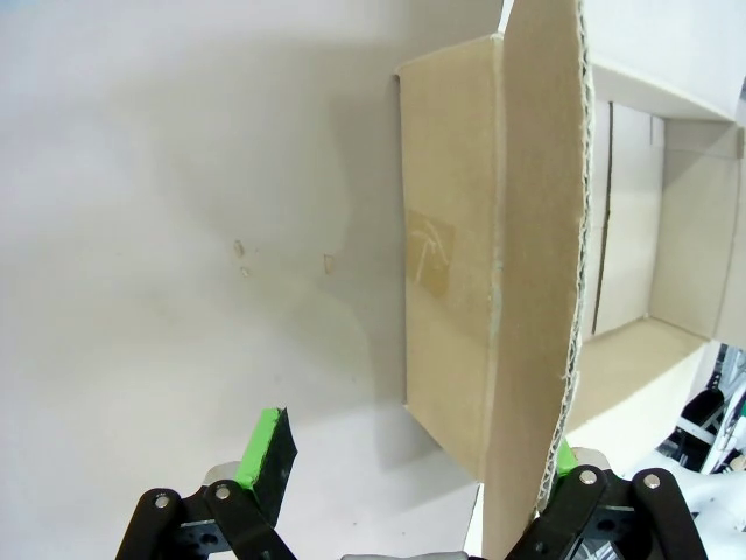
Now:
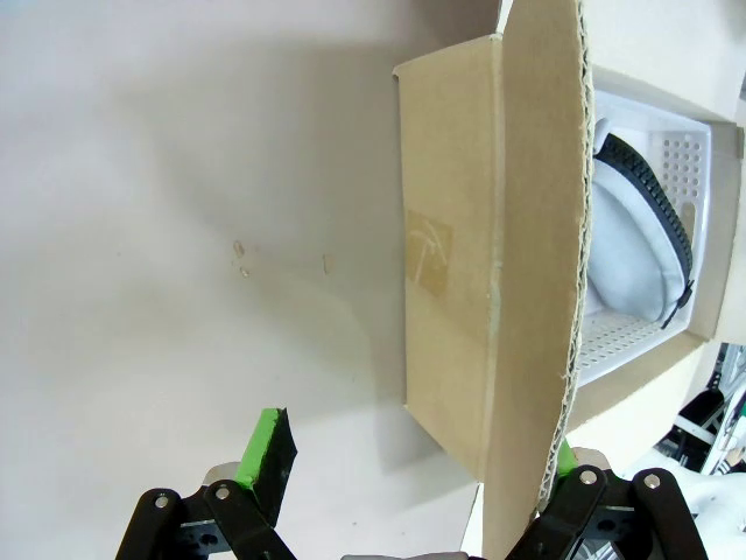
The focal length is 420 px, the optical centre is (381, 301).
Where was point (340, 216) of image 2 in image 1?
[341, 216]
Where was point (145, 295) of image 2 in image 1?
[144, 296]
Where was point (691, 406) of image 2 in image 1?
[691, 406]
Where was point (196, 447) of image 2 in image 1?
[196, 448]
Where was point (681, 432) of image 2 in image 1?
[681, 432]
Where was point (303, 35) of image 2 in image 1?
[303, 35]
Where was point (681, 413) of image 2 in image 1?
[681, 414]
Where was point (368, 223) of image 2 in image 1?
[369, 223]
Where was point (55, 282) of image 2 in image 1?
[54, 283]
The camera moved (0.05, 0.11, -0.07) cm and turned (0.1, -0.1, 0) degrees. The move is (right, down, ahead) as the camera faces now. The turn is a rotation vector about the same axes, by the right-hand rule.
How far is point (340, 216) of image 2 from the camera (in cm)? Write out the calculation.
In image 1: (341, 216)
Lens distortion: small
Corrected for the turn = (341, 216) rotated by (-0.1, 0.1, 0) degrees = (342, 217)
Disparity in x = 342 − 340 = 2 px, too small to triangulate
Depth by eye ≈ 26.2 cm
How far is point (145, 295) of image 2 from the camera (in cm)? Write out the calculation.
In image 1: (144, 296)
Lens distortion: too large to triangulate
Depth by eye ≈ 22.3 cm
